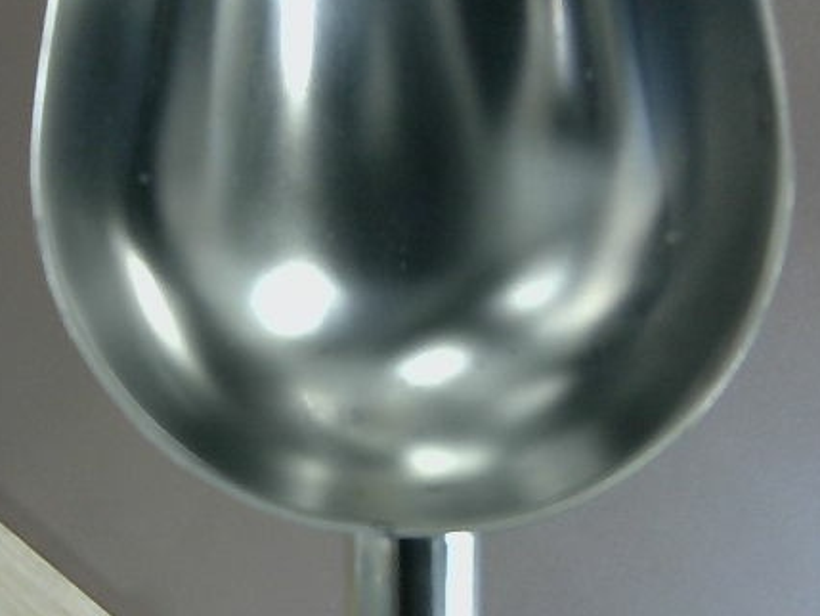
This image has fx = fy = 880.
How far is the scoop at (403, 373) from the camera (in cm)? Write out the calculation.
Real size: about 9.6 cm
Edge pixels: (96, 373), (729, 373)
Size in pixels = 729 - 96 = 633 px
Distance = focal length * real size / size in pixels = 880 * 9.6 / 633 = 13.3 cm
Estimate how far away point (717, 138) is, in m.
0.135
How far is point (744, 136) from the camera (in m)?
0.138
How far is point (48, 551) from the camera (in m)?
0.353
